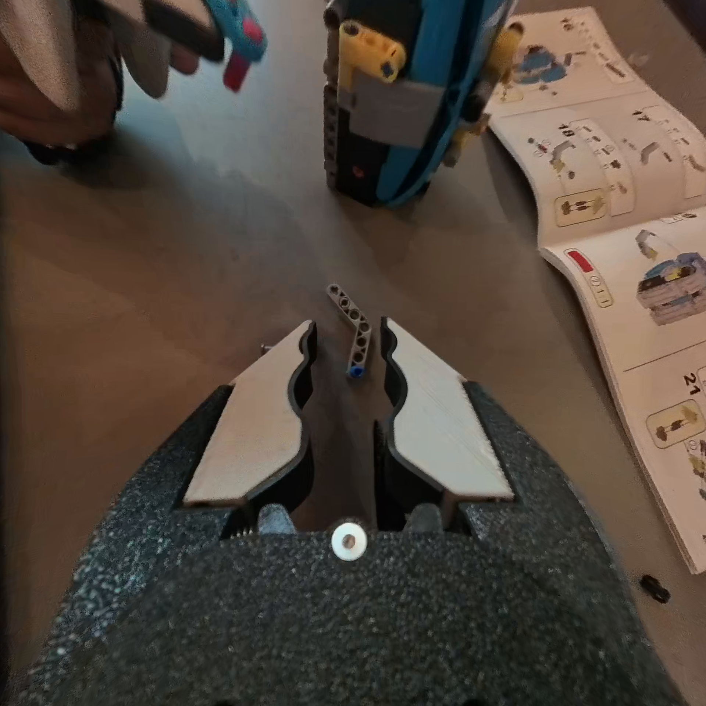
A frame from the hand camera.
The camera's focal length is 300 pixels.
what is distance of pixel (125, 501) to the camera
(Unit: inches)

2.4

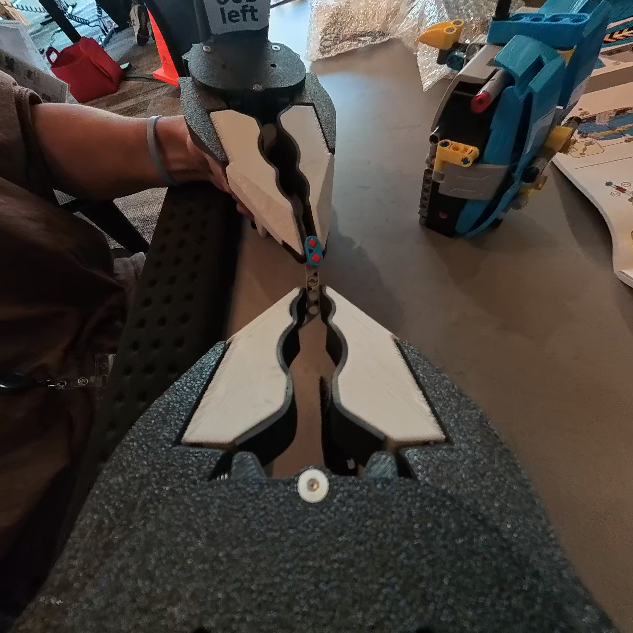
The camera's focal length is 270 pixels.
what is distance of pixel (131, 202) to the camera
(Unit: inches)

62.8

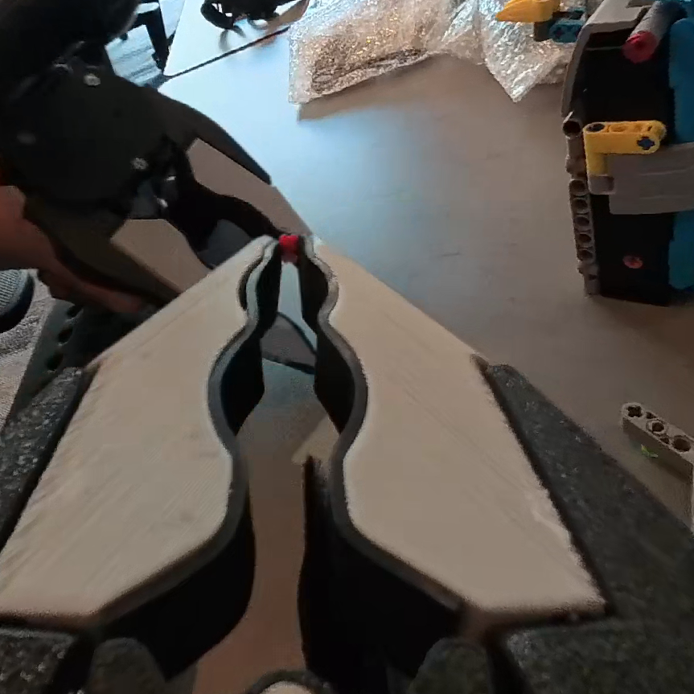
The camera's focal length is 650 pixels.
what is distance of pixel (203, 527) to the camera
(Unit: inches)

2.8

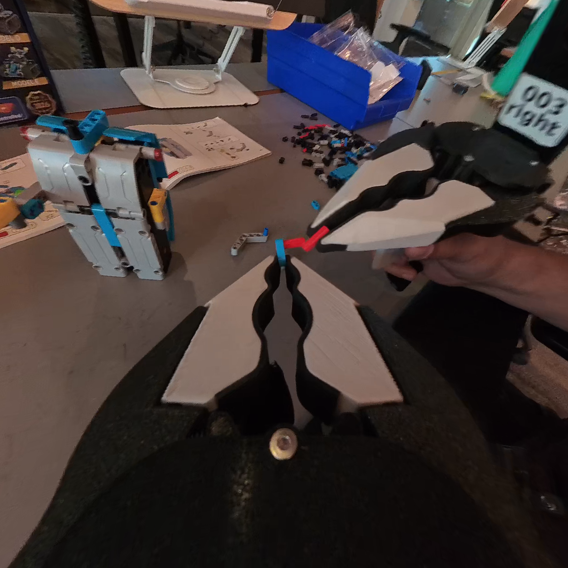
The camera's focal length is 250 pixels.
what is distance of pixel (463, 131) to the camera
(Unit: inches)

6.6

